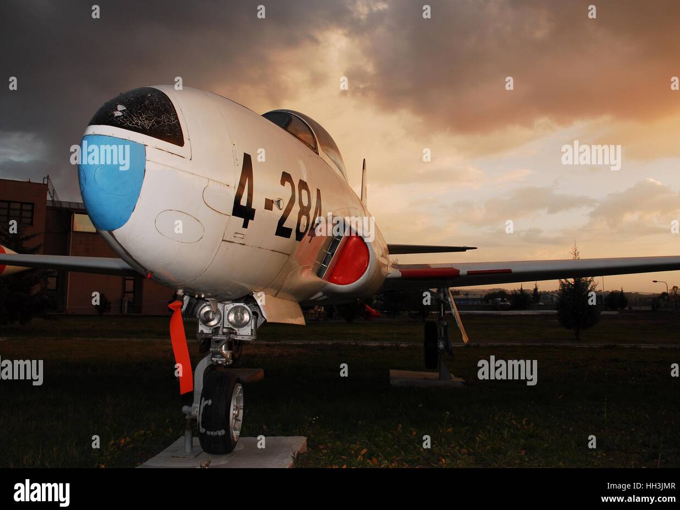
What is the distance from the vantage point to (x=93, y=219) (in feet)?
10.7

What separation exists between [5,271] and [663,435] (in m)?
10.2

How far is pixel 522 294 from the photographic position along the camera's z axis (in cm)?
6142

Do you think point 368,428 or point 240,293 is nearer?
point 240,293

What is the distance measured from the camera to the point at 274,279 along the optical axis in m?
4.43

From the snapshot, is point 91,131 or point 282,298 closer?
point 91,131

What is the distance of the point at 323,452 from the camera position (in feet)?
15.8

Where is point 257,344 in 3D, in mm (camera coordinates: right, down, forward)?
(-3065, 3350, 17717)

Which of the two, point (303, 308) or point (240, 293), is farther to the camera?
point (303, 308)

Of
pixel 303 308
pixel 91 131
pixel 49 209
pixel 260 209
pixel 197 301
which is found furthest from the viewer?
pixel 49 209

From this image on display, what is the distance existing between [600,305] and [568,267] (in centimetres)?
1800

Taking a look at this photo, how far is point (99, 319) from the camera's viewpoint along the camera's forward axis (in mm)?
32368

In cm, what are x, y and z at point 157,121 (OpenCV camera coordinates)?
(-122, -89, 318)

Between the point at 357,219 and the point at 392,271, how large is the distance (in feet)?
8.28

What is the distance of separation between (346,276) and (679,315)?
5531cm

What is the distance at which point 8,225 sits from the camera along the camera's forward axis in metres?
28.6

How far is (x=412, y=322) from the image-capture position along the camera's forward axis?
35.2 m

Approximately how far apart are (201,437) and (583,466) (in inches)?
141

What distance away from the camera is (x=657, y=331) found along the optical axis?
27759 mm

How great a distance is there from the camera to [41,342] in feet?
57.5

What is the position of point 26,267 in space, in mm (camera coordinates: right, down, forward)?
(-5451, 220, 8289)

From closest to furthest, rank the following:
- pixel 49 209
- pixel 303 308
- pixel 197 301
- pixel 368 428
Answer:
pixel 197 301 < pixel 368 428 < pixel 303 308 < pixel 49 209

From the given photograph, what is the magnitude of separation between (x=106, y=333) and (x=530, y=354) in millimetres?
18326
